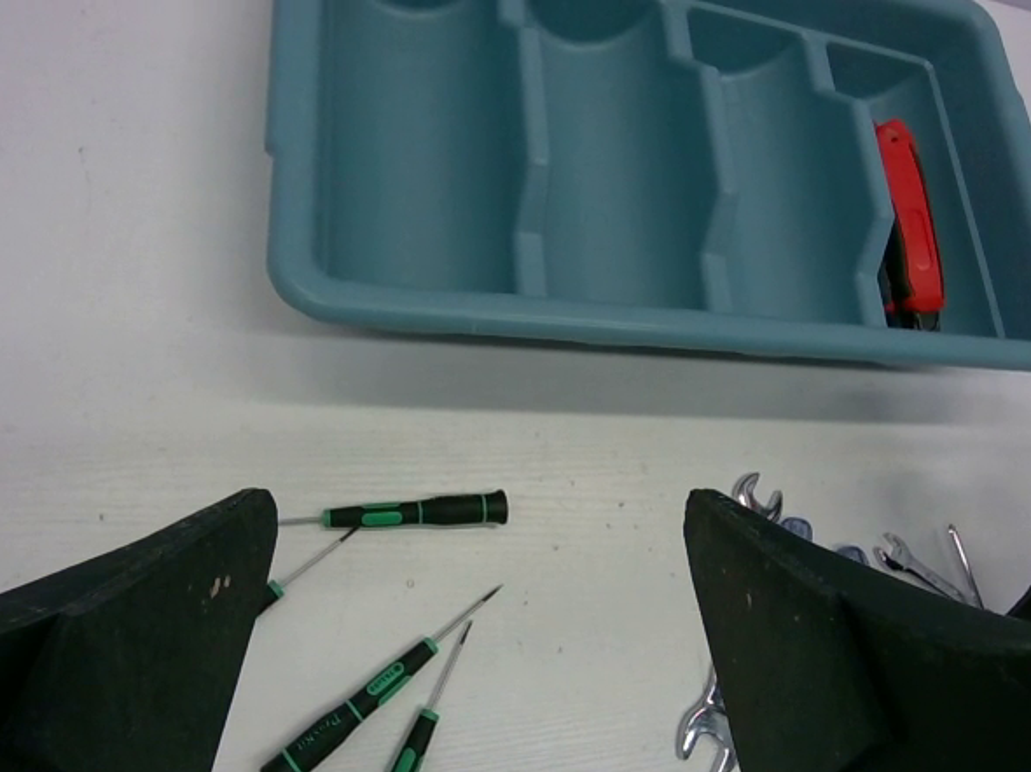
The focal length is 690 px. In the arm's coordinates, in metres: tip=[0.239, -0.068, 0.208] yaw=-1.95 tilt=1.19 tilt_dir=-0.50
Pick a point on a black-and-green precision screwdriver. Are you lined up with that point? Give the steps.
Black-and-green precision screwdriver: at (327, 734)
Spot straight below the gripper: (369, 576)
Offset right in the image ≈ -0.018 m
Offset up in the image ≈ -0.075 m
Image right, in the arm's axes = (cos(yaw), sin(yaw)) = (cos(-1.95), sin(-1.95)) = (-0.370, -0.929)
Image up, in the arm's axes = (-sin(yaw), cos(yaw)) = (0.929, -0.370)
Move = offset right * image right + offset up * image up = -0.018 * (-0.370, -0.929) + (-0.075) * (0.929, -0.370) = (-0.063, 0.044) m
Target = tip + move = (0.239, -0.068) + (-0.063, 0.044) = (0.176, -0.024) m
Distance to move = sqrt((-0.063)^2 + 0.044^2) = 0.077 m
Lined up (within 0.02 m)? 0.077 >= 0.02, so no
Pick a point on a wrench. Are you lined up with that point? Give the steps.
Wrench: at (706, 716)
Spot straight below the gripper: (369, 576)
Offset right in the image ≈ 0.195 m
Offset up in the image ≈ -0.076 m
Image right, in the arm's axes = (cos(yaw), sin(yaw)) = (cos(-1.95), sin(-1.95)) = (-0.370, -0.929)
Image up, in the arm's axes = (-sin(yaw), cos(yaw)) = (0.929, -0.370)
Move = offset right * image right + offset up * image up = 0.195 * (-0.370, -0.929) + (-0.076) * (0.929, -0.370) = (-0.143, -0.153) m
Target = tip + move = (0.239, -0.068) + (-0.143, -0.153) = (0.096, -0.221) m
Distance to move = sqrt((-0.143)^2 + (-0.153)^2) = 0.209 m
Lined up (within 0.02 m)? 0.209 >= 0.02, so no
